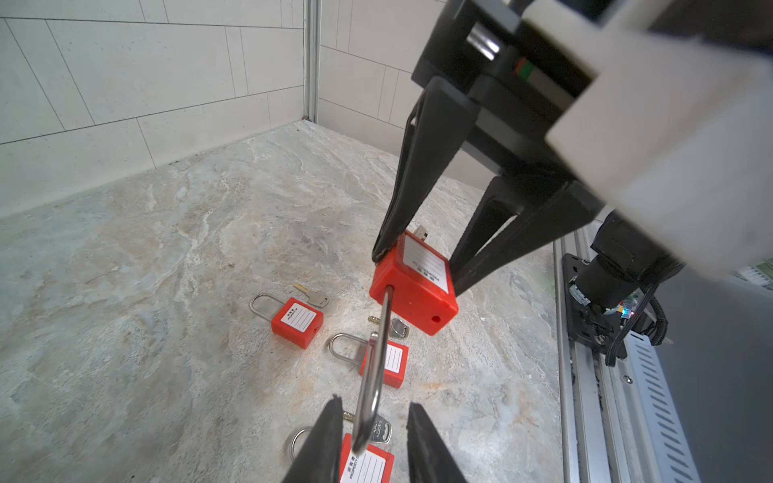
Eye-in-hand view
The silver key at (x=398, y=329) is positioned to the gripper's right.
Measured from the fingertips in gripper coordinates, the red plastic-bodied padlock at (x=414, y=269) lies 2 cm right, 3 cm up and 5 cm forward.
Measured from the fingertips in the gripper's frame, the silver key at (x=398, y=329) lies 4 cm right, 14 cm down and 20 cm forward.
